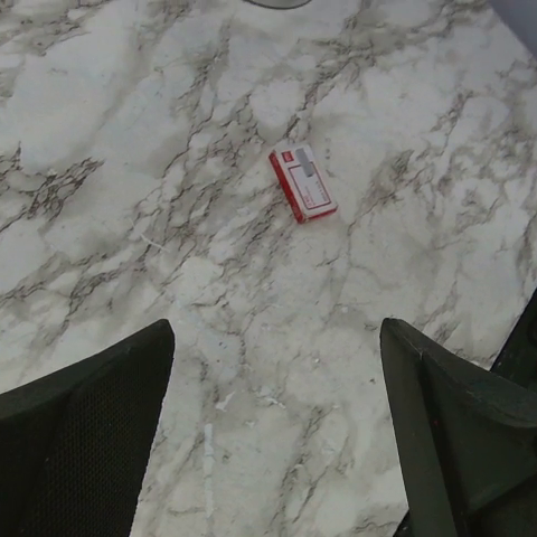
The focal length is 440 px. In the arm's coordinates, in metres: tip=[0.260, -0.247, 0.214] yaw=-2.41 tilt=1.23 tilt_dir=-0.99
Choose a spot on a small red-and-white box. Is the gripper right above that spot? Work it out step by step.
Small red-and-white box: pixel (298, 172)
Spot straight below the gripper: (187, 379)
Gap right in the image ≈ 0.081 m
Gap up in the image ≈ 0.179 m
Image right, in the arm's axes = (cos(yaw), sin(yaw)) = (cos(-2.41), sin(-2.41)) = (-0.744, -0.668)
Image up, in the arm's axes = (-sin(yaw), cos(yaw)) = (0.668, -0.744)
Move = gap right · image right + gap up · image up = 0.081 · (-0.744, -0.668) + 0.179 · (0.668, -0.744) = (0.059, -0.187) m
Goal = tip + move = (0.260, -0.247) + (0.059, -0.187) = (0.319, -0.434) m
Distance to move = √(0.059² + (-0.187)²) = 0.196 m
Lined up (within 0.02 m)? 0.196 ≥ 0.02, so no
